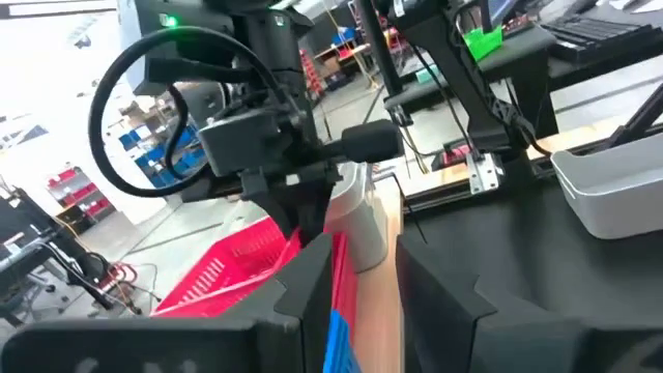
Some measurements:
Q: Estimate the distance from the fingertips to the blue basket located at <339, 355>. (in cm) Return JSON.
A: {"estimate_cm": 15.5}
